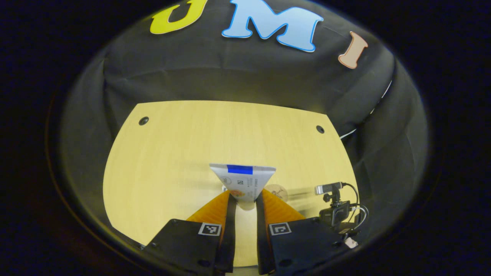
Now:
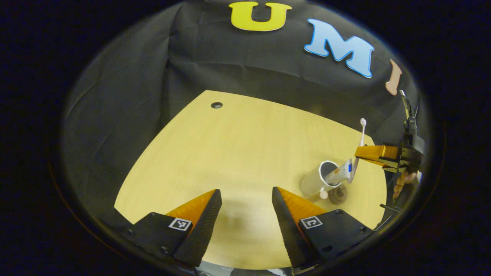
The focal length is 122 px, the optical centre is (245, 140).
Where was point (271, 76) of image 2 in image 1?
[191, 74]
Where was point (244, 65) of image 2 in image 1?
[164, 70]
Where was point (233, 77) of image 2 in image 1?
[158, 84]
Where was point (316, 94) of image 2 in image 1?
[244, 81]
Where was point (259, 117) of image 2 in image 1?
[178, 123]
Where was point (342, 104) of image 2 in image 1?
[279, 87]
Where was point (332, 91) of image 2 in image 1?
[262, 75]
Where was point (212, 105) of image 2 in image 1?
[140, 122]
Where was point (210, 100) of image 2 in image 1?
[139, 116]
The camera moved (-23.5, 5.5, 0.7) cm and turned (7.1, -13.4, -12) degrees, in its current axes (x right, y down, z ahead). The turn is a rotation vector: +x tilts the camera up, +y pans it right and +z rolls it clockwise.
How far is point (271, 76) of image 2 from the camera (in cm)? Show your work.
Match in image 1: (191, 74)
Lens distortion: too large to triangulate
Depth by eye ≈ 63.6 cm
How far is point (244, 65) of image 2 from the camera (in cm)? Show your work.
Match in image 1: (164, 70)
Lens distortion: too large to triangulate
Depth by eye ≈ 62.3 cm
